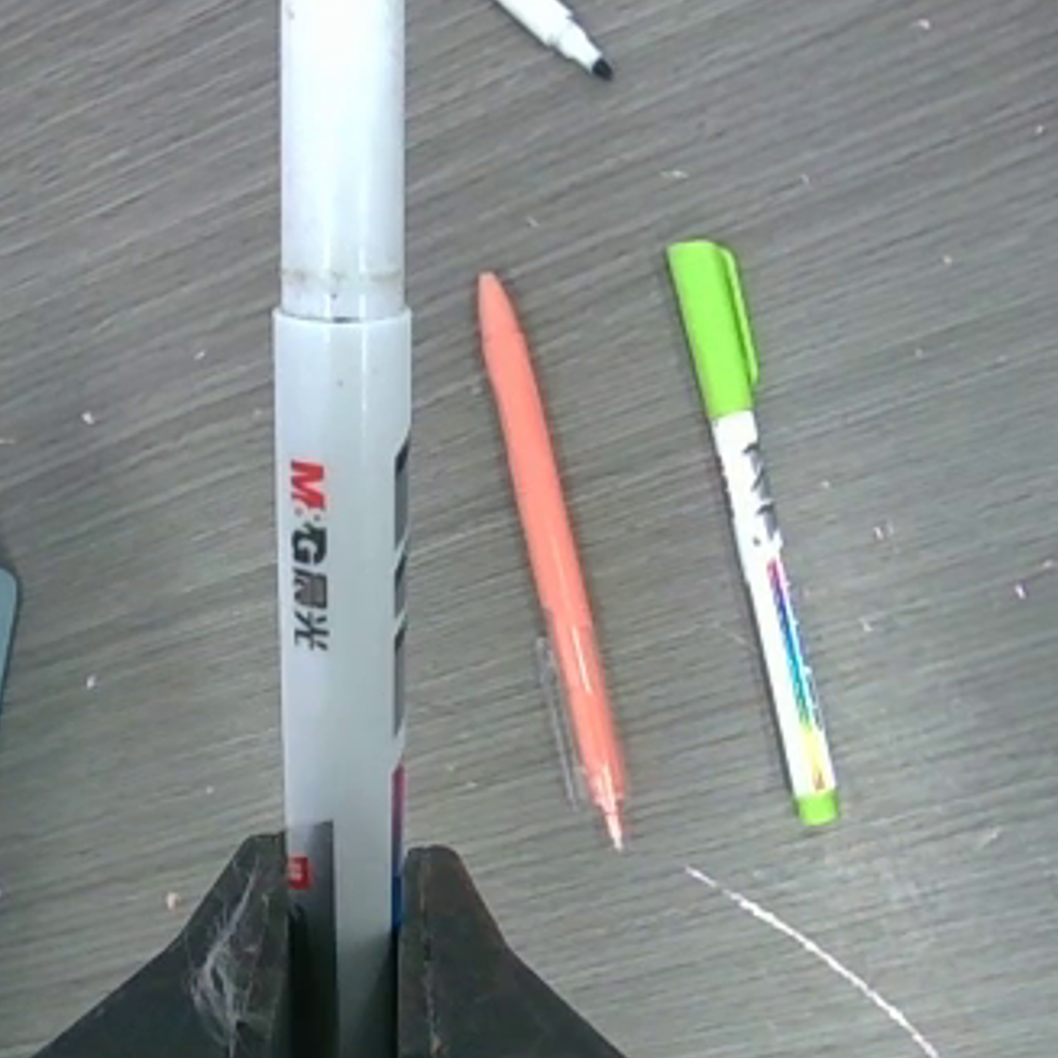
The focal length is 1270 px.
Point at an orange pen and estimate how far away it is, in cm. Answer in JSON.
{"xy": [535, 483], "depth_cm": 31.1}
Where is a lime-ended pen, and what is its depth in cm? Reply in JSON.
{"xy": [703, 270], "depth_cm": 29.5}
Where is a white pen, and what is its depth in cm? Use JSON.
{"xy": [341, 321], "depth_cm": 9.4}
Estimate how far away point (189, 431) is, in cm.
34.1
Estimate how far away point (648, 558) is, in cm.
31.5
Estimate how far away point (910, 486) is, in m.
0.297
